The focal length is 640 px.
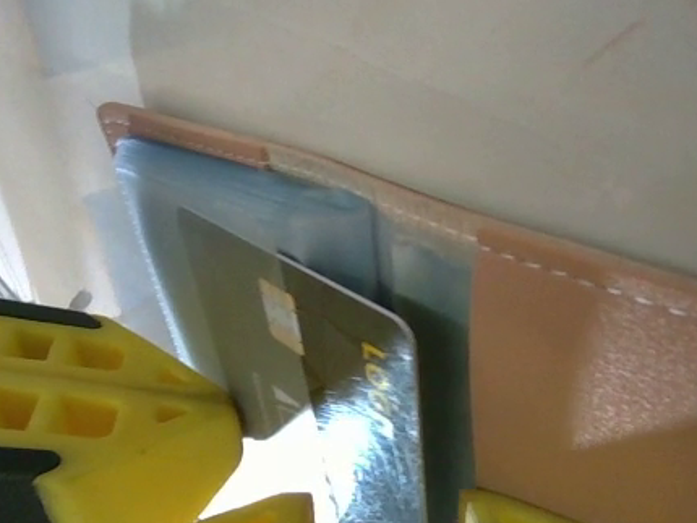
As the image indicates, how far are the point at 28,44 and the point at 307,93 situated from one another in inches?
5.15

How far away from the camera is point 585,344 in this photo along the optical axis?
0.066 meters

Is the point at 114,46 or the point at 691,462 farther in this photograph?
the point at 114,46

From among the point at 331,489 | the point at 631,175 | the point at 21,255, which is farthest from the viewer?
the point at 21,255

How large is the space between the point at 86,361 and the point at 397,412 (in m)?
0.076

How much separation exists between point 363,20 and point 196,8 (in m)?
0.040

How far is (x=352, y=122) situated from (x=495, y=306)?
31 millimetres

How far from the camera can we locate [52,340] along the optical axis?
0.421ft

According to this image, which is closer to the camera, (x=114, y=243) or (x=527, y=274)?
(x=527, y=274)

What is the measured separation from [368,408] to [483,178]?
1.47 inches

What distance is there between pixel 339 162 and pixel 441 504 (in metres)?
0.055

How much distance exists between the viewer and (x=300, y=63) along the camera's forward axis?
0.289 ft

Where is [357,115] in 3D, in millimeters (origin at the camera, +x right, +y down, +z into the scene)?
(1, -19, 83)

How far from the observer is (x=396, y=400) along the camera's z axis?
0.273 feet

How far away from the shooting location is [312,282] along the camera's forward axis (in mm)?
87

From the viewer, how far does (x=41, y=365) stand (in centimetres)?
12.0

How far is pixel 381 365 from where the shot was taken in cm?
8.3

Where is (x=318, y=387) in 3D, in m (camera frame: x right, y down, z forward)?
(-0.005, 0.020, 0.098)

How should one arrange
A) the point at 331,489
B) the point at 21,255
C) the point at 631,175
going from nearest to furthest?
the point at 631,175, the point at 331,489, the point at 21,255

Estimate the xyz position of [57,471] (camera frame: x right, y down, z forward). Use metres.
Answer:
(-0.045, 0.032, 0.098)

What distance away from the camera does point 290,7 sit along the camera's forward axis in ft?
0.278

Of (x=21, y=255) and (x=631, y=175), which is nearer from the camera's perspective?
(x=631, y=175)

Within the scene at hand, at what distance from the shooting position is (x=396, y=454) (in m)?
0.088
